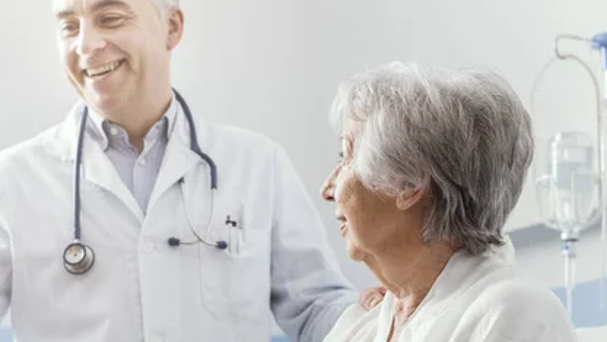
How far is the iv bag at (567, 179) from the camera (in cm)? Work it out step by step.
Endpoints: (563, 131), (571, 240)
Actual size ≈ 25.2 cm
Size in pixels = √((571 - 563)² + (240 - 131)²) = 109 px
Focal length ≈ 1170 px
Distance = focal length · actual size / size in pixels = 1170 · 25.2 / 109 = 270.5 cm
